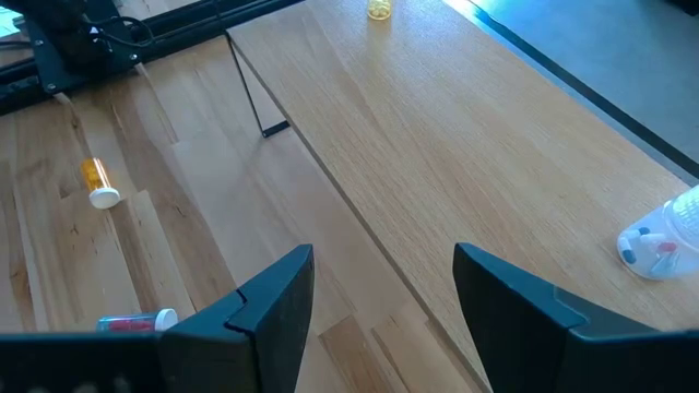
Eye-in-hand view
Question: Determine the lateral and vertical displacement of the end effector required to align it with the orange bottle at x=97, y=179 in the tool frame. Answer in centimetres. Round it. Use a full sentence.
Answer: The alignment correction needed for the orange bottle at x=97, y=179 in the gripper's own frame is 30 cm left and 6 cm down.

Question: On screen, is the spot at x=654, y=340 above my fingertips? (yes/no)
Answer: No.

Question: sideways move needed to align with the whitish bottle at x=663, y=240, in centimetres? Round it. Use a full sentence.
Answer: The lateral shift required before the jaws line up with the whitish bottle at x=663, y=240 is 15 cm right.

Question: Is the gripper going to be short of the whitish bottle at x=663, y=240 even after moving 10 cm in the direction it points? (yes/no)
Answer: no

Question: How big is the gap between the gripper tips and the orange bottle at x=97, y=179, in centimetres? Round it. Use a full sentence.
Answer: Measured at the fingertips, my distance to the orange bottle at x=97, y=179 is 41 cm.

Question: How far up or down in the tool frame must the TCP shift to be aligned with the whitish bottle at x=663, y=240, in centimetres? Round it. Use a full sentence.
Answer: The TCP, moving up or down in the tool frame to center on the whitish bottle at x=663, y=240, needs to go 3 cm down.

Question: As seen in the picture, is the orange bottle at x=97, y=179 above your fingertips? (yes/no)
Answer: Yes.

